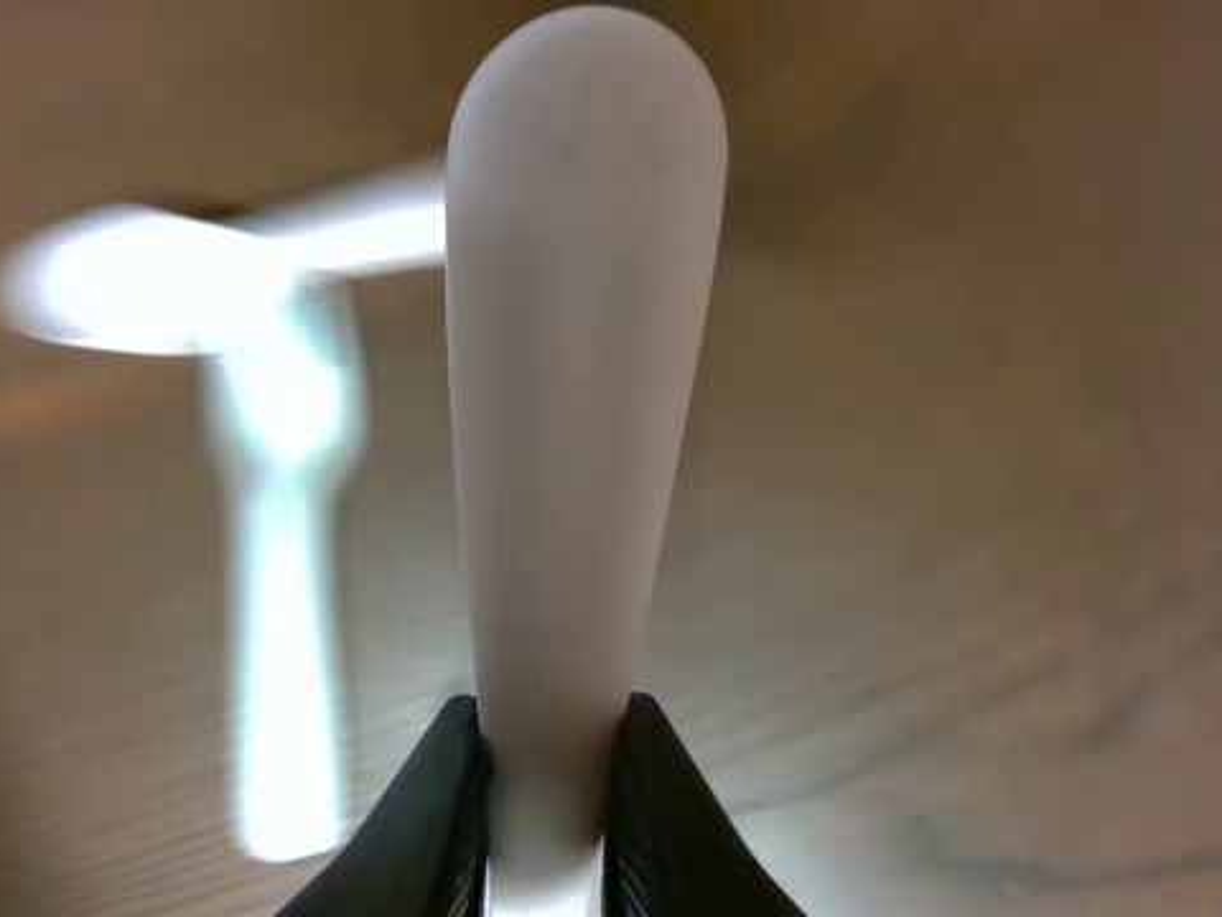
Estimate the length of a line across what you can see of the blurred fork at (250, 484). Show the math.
Actual size ≈ 17.3 cm
Opposite edges: (216, 225), (300, 856)
Size in the image = √((300 - 216)² + (856 - 225)²) = 637 px
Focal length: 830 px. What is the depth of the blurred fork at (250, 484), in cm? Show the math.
Depth = focal length · actual size / size in the image = 830 · 17.3 / 637 = 22.5 cm
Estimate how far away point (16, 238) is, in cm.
20.9
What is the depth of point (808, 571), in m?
0.21
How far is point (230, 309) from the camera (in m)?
0.21
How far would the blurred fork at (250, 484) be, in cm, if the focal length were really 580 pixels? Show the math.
Depth = focal length · actual size / size in the image = 580 · 17.3 / 637 = 15.8 cm
